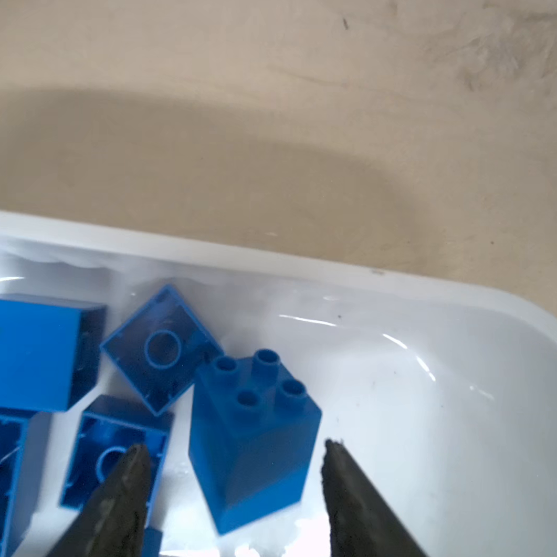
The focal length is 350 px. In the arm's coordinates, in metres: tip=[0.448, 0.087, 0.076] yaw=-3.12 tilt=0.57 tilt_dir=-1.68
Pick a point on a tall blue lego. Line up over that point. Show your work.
Tall blue lego: pixel (254, 438)
Where the gripper would land: (237, 466)
Gap right in the image ≈ 0.004 m
Gap up in the image ≈ 0.007 m
Image right, in the arm's axes = (cos(yaw), sin(yaw)) = (cos(-3.12), sin(-3.12)) = (-1.000, -0.022)
Image up, in the arm's axes = (-sin(yaw), cos(yaw)) = (0.022, -1.000)
Move = gap right * image right + gap up * image up = 0.004 * (-1.000, -0.022) + 0.007 * (0.022, -1.000) = (-0.004, -0.007) m
New position = tip + move = (0.448, 0.087) + (-0.004, -0.007) = (0.444, 0.080) m
Distance to move = sqrt((-0.004)^2 + (-0.007)^2) = 0.008 m
Lined up already (within 0.02 m)? 0.008 < 0.02, so yes
